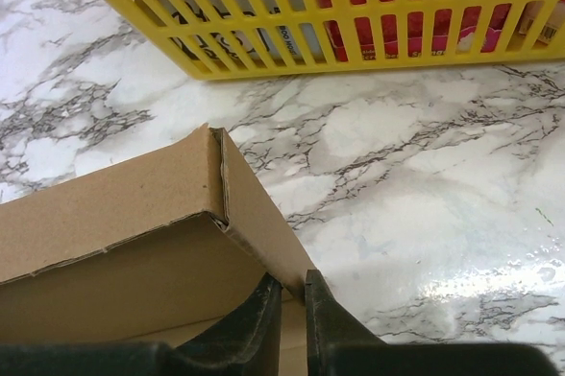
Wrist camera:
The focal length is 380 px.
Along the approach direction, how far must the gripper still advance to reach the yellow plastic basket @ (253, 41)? 16.1 centimeters more.
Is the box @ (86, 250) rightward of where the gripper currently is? no
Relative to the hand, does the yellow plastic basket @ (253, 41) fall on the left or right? For the yellow plastic basket @ (253, 41), it's left.
